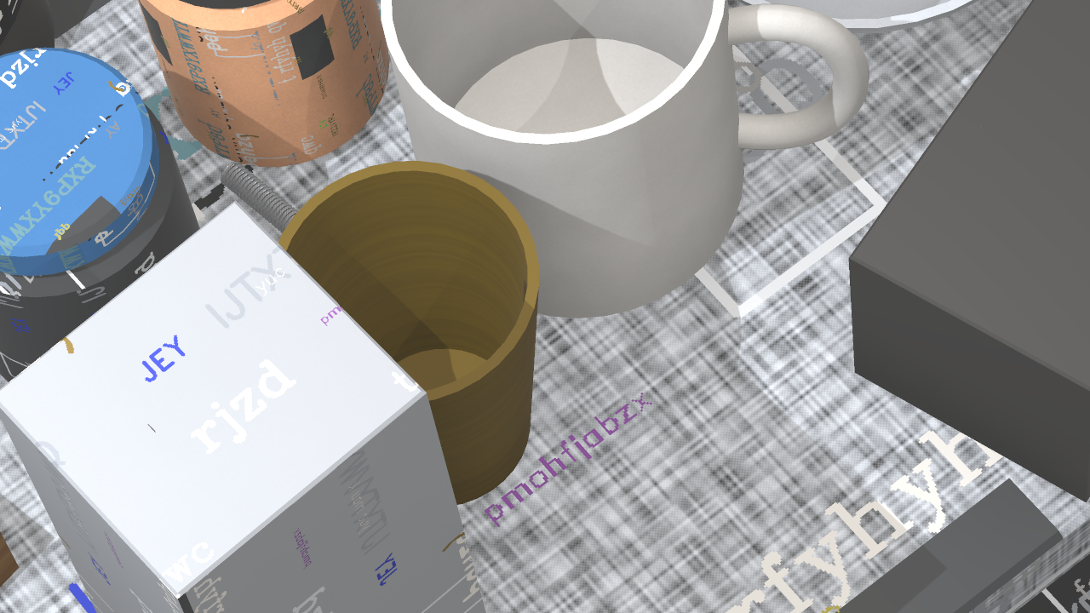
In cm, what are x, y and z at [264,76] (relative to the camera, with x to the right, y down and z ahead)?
(-7.7, -6.4, 112.5)

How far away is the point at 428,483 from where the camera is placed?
96.9 cm

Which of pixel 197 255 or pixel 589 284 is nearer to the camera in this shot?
pixel 197 255

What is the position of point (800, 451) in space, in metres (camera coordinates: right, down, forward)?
(0.070, 0.040, 1.123)

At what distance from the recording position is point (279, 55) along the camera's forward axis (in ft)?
3.668

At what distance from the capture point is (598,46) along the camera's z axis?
3.878ft

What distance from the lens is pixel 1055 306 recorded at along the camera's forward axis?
1.057 meters

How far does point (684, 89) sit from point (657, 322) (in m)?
0.102

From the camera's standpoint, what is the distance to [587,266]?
1.119 meters

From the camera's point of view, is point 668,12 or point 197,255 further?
point 668,12

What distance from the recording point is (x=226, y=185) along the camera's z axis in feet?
3.840

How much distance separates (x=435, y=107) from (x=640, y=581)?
0.145 metres

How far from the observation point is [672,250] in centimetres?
112.9

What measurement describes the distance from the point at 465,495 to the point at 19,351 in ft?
0.420

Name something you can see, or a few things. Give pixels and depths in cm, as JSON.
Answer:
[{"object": "cup", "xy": [437, 299], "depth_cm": 112.2}]

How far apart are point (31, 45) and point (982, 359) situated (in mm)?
298

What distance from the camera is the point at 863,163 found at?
1.161m
